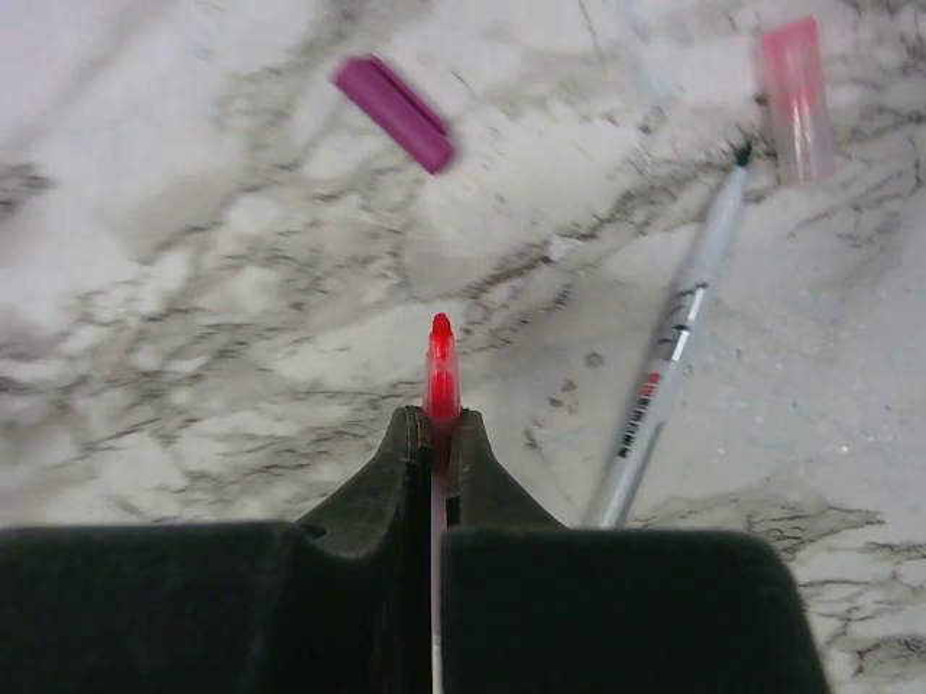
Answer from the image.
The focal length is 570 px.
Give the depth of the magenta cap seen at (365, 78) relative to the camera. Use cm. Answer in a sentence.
The camera sees the magenta cap seen at (365, 78) at a depth of 16.6 centimeters.
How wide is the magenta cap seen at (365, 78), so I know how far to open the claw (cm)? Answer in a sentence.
To fit around the magenta cap seen at (365, 78), the fingers should spread 1.4 centimeters.
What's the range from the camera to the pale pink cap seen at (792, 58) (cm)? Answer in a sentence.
In this image, the depth of the pale pink cap seen at (792, 58) is roughly 14.9 centimeters.
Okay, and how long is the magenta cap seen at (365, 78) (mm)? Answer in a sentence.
The physical length of the magenta cap seen at (365, 78) comes to roughly 42 millimeters.
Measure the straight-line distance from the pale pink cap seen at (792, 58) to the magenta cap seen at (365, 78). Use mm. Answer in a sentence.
A string stretched from the pale pink cap seen at (792, 58) to the magenta cap seen at (365, 78) would measure 118 millimeters.
